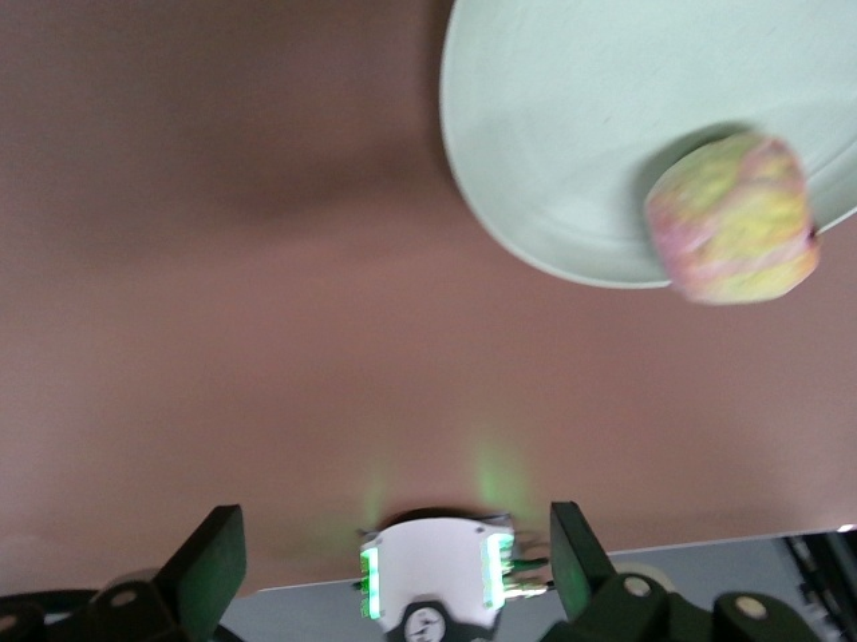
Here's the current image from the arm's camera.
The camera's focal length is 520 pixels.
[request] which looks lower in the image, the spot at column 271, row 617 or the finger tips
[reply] the spot at column 271, row 617
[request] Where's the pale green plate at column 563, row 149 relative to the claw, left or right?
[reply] right
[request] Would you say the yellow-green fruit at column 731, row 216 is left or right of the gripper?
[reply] right
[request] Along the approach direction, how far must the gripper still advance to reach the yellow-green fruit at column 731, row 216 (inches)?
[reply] 2.5
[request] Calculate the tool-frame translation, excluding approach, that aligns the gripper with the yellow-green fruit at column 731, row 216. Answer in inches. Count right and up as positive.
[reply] 5.4, 3.9
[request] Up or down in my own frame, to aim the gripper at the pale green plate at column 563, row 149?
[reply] up
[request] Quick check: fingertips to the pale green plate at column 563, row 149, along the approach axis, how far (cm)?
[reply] 10.4
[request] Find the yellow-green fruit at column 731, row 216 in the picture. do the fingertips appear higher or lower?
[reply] lower
